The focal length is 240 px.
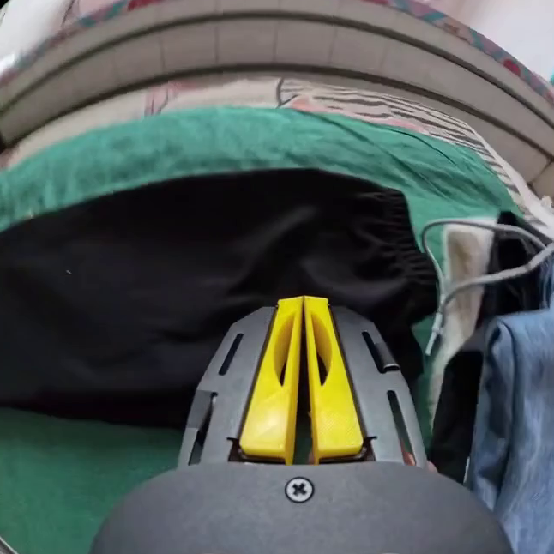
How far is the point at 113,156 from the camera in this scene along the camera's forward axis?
37.2 centimetres

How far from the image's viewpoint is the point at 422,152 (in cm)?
37.7

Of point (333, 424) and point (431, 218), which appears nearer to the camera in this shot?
point (333, 424)

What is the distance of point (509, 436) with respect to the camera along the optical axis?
87 mm

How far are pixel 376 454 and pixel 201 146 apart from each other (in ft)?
1.432

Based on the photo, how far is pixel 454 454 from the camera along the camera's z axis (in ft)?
0.424

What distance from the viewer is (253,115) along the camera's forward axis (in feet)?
1.316

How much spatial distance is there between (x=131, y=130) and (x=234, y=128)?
0.227 metres

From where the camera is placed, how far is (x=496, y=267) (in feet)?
0.552

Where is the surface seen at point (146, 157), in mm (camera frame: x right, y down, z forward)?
(-226, -206, 362)

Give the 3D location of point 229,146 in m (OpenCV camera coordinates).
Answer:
(-0.080, -0.209, 0.361)

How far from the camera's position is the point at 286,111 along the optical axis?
0.415 m

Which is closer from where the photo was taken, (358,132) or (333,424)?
(333,424)

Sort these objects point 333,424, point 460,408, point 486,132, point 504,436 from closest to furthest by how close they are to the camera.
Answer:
point 333,424
point 504,436
point 460,408
point 486,132

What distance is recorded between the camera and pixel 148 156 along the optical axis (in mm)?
362

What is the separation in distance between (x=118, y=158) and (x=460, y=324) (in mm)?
572

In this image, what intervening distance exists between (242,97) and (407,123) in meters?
0.401

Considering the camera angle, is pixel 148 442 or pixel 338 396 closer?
pixel 338 396

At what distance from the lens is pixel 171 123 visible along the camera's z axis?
1.309 feet

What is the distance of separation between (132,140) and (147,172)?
0.414ft

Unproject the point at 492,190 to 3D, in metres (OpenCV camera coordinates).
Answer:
(0.422, -0.191, 0.347)

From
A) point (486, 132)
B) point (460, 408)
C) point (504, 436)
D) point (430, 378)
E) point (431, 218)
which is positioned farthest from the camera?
point (486, 132)

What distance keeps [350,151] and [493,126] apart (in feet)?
5.306
